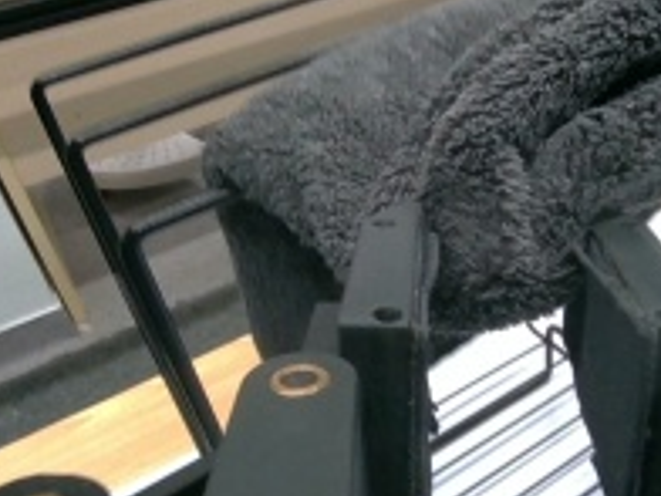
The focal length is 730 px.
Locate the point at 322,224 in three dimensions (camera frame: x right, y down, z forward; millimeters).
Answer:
(-1, -5, 144)

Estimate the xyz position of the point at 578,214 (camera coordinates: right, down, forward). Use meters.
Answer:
(0.035, -0.005, 0.100)

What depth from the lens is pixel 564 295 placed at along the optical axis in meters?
0.100

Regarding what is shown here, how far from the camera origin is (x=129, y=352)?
1485 mm

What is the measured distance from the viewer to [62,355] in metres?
1.514

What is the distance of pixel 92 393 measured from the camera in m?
1.415

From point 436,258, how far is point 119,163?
6.027 feet

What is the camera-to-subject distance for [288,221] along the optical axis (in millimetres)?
160

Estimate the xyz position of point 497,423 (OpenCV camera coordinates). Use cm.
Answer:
(9.8, 10.2, 41.9)

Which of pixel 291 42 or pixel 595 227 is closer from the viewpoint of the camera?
pixel 595 227

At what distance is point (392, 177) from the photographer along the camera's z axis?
11.7cm

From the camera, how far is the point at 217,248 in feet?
5.637

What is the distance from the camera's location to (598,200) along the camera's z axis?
0.100 meters

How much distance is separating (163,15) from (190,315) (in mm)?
591

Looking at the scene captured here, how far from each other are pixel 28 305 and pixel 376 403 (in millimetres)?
1507

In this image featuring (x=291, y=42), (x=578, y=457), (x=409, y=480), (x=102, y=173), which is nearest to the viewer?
(x=409, y=480)

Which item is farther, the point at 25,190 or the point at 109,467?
the point at 25,190

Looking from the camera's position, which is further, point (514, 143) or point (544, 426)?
point (544, 426)

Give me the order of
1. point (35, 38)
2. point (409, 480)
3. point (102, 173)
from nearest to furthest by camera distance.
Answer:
1. point (409, 480)
2. point (35, 38)
3. point (102, 173)

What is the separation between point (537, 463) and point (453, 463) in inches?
1.82

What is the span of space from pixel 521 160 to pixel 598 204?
0.042 ft

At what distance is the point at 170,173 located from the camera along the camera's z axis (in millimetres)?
1863

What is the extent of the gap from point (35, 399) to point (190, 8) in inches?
30.51
